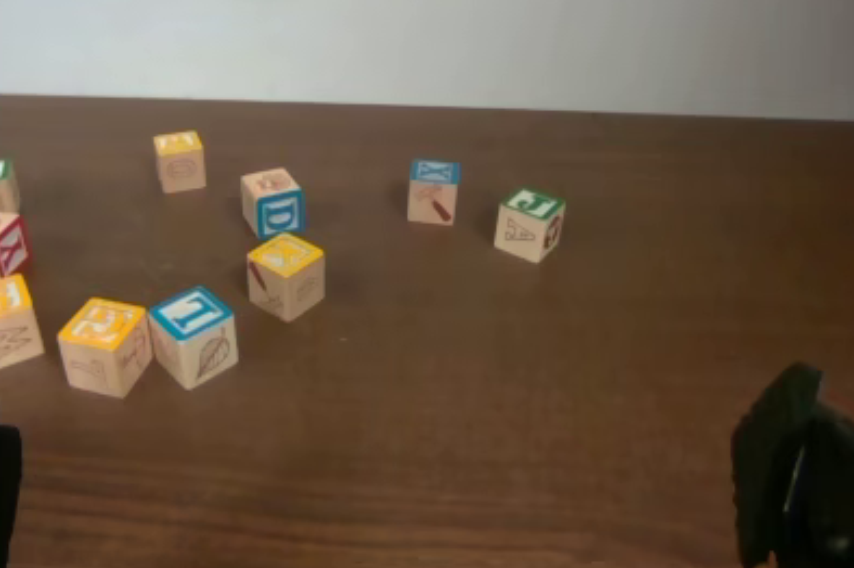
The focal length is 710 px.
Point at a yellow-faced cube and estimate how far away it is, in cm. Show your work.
Position in the image: (285, 261)
Endpoints: (286, 235), (286, 319)
Size in the image = 319 - 235 = 84 px
True size ~ 4.6 cm
Depth = focal length * true size / size in the image = 710 * 4.6 / 84 = 38.9 cm
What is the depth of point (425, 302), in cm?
39.3
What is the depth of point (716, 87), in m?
0.623
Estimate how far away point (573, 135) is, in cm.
59.3
